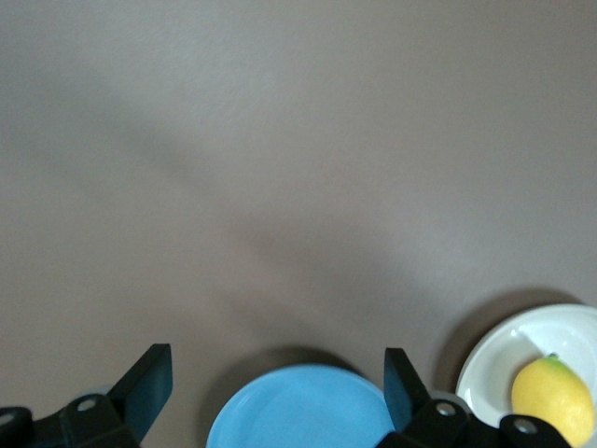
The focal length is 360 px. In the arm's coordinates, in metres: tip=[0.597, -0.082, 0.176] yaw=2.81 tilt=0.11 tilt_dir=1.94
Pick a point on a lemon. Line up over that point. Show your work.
Lemon: pixel (550, 392)
Going straight down, the gripper lands at: (277, 261)
Gap right in the image: about 0.252 m
Gap up in the image: about -0.125 m
Image right, in the arm's axes = (cos(yaw), sin(yaw)) = (cos(2.81), sin(2.81)) = (-0.946, 0.326)
Image up, in the arm's axes = (-sin(yaw), cos(yaw)) = (-0.326, -0.946)
Move = gap right * image right + gap up * image up = 0.252 * (-0.946, 0.326) + (-0.125) * (-0.326, -0.946) = (-0.198, 0.200) m
Target = tip + move = (0.597, -0.082) + (-0.198, 0.200) = (0.399, 0.118) m
Distance to move = sqrt((-0.198)^2 + 0.200^2) = 0.281 m
Already lined up (within 0.02 m)? 0.281 >= 0.02, so no
